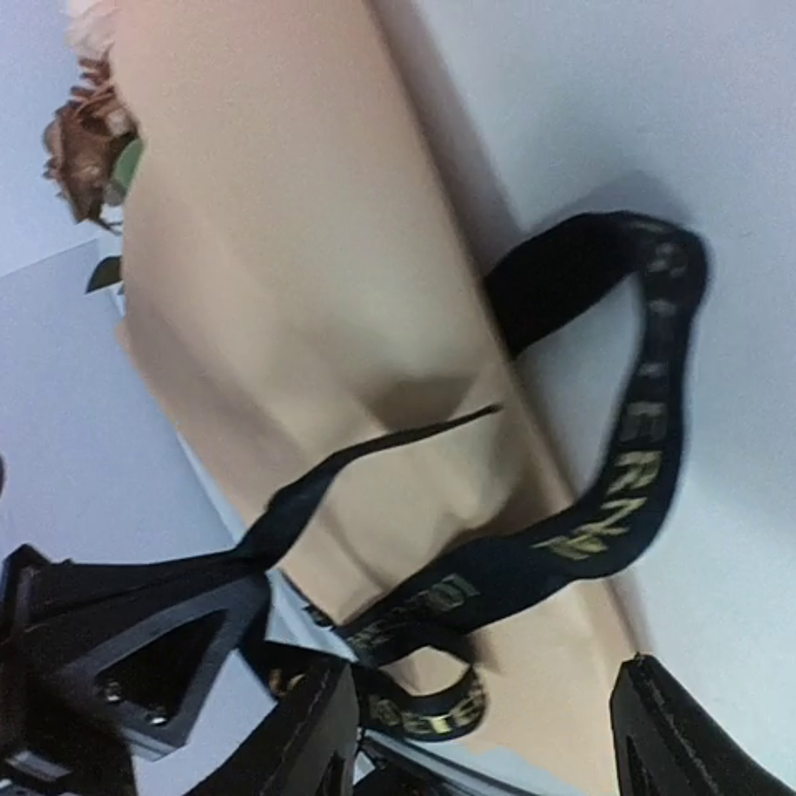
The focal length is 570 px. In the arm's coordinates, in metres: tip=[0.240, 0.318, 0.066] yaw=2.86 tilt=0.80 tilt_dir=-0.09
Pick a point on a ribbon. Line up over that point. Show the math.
Ribbon: at (627, 481)
Going straight down, the gripper lands at: (687, 497)
Error right in the picture ≈ -0.001 m
Error up in the picture ≈ 0.028 m
Picture right, in the arm's axes = (cos(yaw), sin(yaw)) = (cos(2.86), sin(2.86)) = (-0.961, 0.278)
Picture up, in the arm's axes = (-sin(yaw), cos(yaw)) = (-0.278, -0.961)
Move = error right · picture right + error up · picture up = -0.001 · (-0.961, 0.278) + 0.028 · (-0.278, -0.961) = (-0.007, -0.027) m
New position = tip + move = (0.240, 0.318) + (-0.007, -0.027) = (0.233, 0.291) m
Distance to move = √((-0.007)² + (-0.027)²) = 0.028 m
Lined up before moving (within 0.02 m)? 0.028 ≥ 0.02, so no
